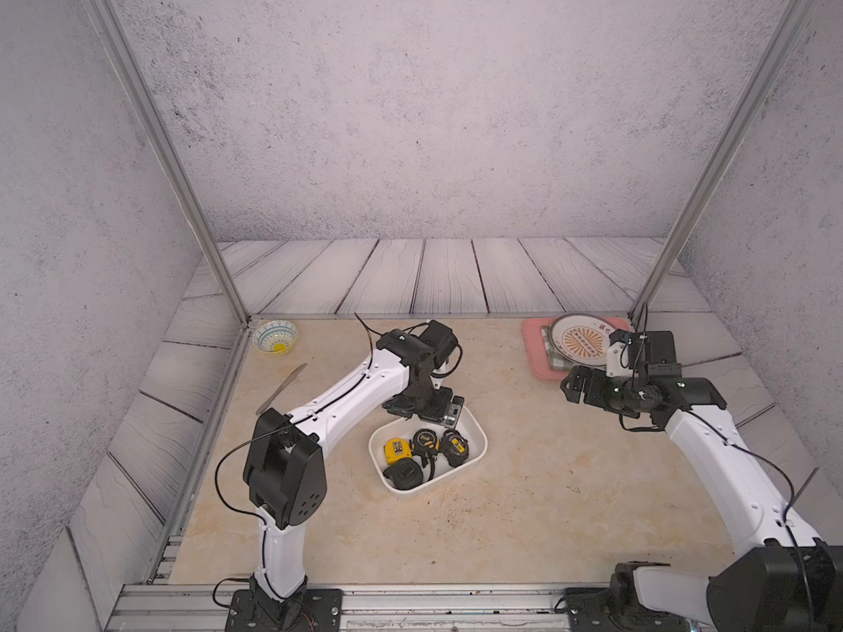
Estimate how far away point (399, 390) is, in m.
0.61
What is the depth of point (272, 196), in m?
0.99
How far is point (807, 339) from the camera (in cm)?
73.0
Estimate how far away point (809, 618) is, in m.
0.41
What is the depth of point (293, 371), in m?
1.12
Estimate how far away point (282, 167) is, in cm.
94.2
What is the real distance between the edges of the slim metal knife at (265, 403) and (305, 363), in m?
0.15
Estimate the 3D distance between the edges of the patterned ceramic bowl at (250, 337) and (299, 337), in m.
0.13
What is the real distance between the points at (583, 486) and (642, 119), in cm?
78.6
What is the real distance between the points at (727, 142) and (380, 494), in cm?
104.3
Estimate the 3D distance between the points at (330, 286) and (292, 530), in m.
0.78
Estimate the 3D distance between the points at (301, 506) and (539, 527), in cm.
55.2
